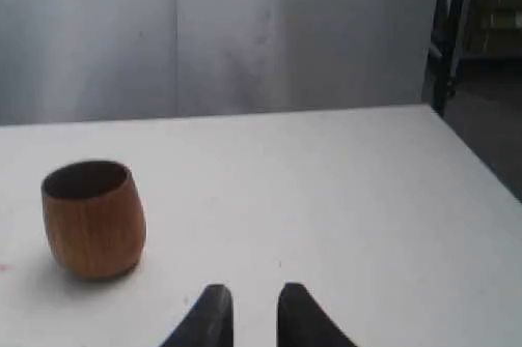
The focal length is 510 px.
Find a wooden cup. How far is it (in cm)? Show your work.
Location: (94, 222)
Opposite edges: (46, 229), (143, 213)
Size in pixels = √((143 - 46)² + (229 - 213)²) = 98 px
Physical size ≈ 7.6 cm
Distance from the camera = focal length · physical size / size in pixels = 510 · 7.6 / 98 = 39.6 cm
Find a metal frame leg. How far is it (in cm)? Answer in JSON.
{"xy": [449, 39], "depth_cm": 92.2}
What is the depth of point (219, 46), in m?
0.803
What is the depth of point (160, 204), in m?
0.507
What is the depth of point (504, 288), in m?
0.399
